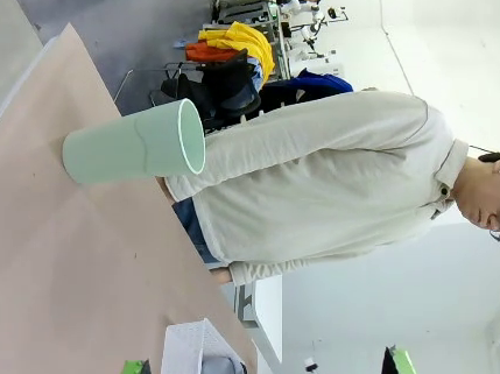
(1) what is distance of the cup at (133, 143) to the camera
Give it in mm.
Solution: 443 mm
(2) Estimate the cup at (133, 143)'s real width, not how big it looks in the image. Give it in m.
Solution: 0.071 m
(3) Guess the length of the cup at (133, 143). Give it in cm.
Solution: 17.0 cm
